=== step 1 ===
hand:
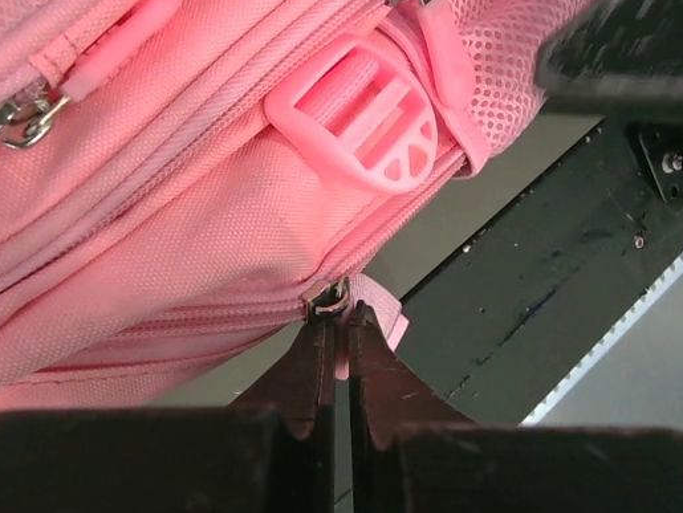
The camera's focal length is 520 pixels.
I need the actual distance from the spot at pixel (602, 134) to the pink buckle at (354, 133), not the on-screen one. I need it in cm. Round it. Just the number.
25
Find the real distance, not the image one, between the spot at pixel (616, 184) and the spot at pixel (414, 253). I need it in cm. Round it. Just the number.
14
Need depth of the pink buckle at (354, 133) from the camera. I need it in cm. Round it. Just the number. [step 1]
11
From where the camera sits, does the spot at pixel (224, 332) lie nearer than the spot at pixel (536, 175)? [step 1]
Yes
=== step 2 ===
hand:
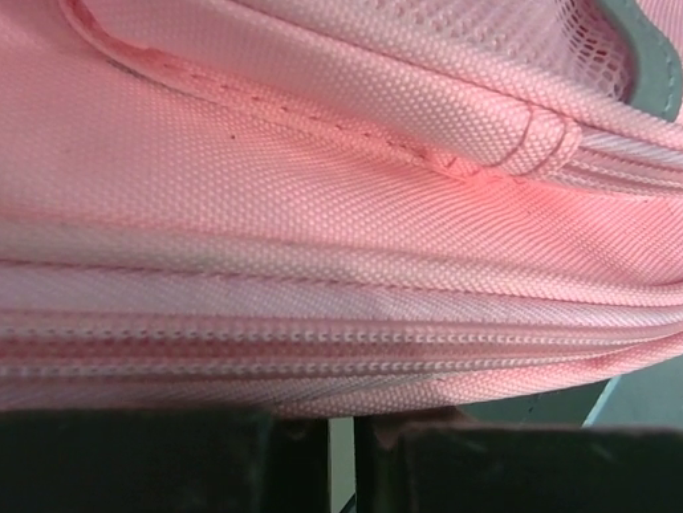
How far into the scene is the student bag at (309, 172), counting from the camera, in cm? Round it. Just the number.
7
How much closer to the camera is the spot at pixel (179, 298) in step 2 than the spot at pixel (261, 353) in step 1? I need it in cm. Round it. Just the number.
18
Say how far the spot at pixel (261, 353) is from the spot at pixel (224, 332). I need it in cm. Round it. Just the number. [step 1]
12
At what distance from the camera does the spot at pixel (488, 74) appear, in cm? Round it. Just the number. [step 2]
7
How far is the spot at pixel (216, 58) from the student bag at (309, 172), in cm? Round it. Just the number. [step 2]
2
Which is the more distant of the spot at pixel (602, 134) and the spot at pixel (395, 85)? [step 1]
spot at pixel (602, 134)
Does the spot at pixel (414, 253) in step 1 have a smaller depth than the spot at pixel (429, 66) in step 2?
No
